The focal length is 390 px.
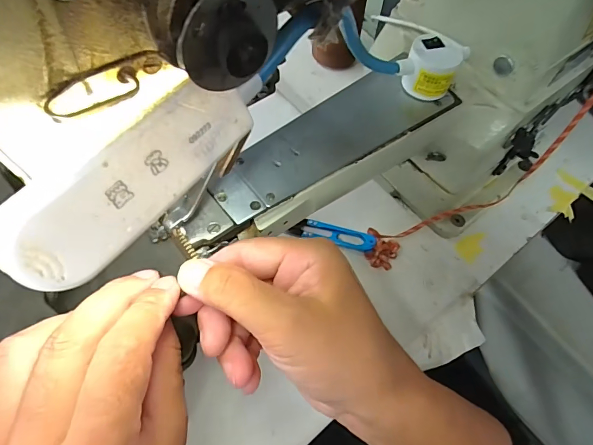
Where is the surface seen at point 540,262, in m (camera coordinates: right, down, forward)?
(0.388, 0.064, 0.599)

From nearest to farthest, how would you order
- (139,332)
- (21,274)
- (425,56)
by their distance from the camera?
(21,274), (139,332), (425,56)

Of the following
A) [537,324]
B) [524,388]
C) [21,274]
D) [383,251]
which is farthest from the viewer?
[524,388]

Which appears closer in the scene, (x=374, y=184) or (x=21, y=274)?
(x=21, y=274)

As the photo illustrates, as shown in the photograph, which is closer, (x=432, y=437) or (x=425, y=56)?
(x=432, y=437)

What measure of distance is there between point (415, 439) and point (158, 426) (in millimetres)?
124

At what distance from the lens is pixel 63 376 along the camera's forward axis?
0.155 m

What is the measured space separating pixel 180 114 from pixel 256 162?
0.468 feet

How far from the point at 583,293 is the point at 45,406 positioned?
701 mm

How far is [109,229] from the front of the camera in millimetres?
103

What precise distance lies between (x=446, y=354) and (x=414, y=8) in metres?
0.306

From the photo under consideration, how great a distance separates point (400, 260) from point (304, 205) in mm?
150

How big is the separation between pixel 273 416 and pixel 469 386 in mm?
288

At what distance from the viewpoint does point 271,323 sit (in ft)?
0.592

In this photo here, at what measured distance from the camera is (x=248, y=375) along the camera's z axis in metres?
0.198

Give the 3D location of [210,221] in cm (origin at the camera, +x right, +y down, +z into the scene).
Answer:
(-4.9, -0.1, 22.9)

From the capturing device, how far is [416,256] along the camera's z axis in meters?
0.366

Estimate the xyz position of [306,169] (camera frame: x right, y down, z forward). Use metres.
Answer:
(0.007, -0.035, 0.253)

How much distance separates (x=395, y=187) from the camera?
0.418 m

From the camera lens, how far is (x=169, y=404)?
0.191 metres

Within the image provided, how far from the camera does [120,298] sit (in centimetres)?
18.5

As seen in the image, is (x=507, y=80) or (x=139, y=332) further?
(x=507, y=80)

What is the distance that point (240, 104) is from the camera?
0.126 m
